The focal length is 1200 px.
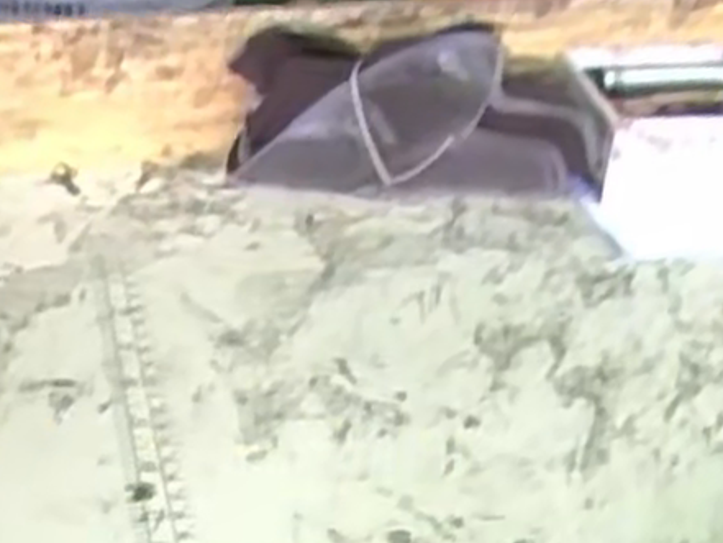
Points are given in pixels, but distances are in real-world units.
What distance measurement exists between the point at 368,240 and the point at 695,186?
0.185m

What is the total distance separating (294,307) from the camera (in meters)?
0.562

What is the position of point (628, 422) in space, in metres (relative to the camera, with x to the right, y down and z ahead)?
(0.114, 0.064, 0.510)

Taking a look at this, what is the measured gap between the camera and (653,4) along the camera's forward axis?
0.694m

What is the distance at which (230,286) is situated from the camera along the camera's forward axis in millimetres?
576

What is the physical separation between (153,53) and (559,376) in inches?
10.91

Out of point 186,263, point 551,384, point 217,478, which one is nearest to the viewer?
point 217,478

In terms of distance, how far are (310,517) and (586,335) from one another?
0.549 feet

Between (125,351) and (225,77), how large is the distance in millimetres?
180

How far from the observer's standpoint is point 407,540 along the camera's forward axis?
0.451m

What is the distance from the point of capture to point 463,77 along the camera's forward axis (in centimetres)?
58.0

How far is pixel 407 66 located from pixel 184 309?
0.534 feet

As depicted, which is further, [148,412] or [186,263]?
[186,263]

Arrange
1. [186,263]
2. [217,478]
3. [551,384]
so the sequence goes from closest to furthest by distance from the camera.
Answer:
1. [217,478]
2. [551,384]
3. [186,263]

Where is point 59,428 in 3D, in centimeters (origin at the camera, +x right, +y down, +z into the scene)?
(-12.1, 6.3, 49.2)

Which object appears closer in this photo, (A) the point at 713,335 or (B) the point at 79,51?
(A) the point at 713,335

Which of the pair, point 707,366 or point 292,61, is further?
point 292,61

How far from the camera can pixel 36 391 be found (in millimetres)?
506

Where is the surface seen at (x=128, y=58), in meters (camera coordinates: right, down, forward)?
(-0.122, -0.112, 0.633)

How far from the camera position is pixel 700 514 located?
467 mm

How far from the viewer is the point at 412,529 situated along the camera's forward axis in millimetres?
456

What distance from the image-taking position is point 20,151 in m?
0.646

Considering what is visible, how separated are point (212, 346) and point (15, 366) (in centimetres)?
8.3
